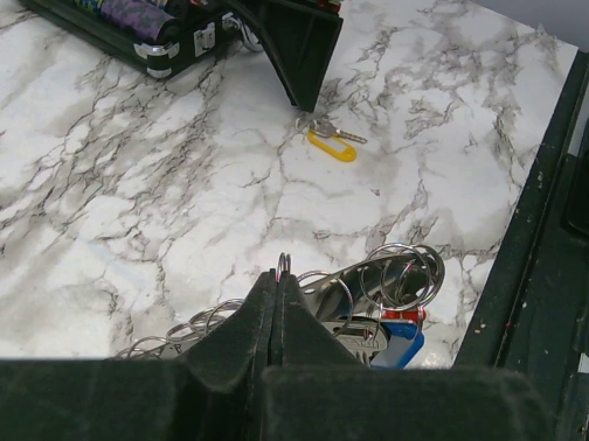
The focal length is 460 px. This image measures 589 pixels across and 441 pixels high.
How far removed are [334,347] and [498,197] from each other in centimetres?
36.1

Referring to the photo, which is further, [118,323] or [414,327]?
[118,323]

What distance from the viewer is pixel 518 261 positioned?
0.37 meters

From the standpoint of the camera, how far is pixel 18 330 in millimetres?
269

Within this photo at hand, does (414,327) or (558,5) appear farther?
(558,5)

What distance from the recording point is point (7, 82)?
1.294ft

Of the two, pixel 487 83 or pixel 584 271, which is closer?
pixel 584 271

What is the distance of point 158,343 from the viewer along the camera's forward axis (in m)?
0.28

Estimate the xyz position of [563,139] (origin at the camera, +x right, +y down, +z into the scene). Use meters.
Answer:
(0.281, -0.085, 0.472)

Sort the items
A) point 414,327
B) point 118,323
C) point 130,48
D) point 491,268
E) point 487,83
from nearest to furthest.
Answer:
1. point 414,327
2. point 118,323
3. point 491,268
4. point 130,48
5. point 487,83

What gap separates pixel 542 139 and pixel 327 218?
266 mm

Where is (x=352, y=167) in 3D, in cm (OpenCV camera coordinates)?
(5.0, -4.6, 39.5)

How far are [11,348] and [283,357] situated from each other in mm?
248

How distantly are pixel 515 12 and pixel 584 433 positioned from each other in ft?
1.94

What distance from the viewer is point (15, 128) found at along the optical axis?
1.192ft

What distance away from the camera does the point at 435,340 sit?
0.31 m

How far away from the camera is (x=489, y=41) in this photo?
0.57m

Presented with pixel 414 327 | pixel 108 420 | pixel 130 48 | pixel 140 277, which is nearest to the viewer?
pixel 108 420

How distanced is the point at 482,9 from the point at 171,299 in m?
0.58

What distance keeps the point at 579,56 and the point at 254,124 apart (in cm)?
46.2

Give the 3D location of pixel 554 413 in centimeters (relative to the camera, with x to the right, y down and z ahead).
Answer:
(16.8, 12.5, 28.9)

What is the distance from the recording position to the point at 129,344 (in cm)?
27.4

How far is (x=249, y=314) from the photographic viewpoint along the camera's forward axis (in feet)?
0.35
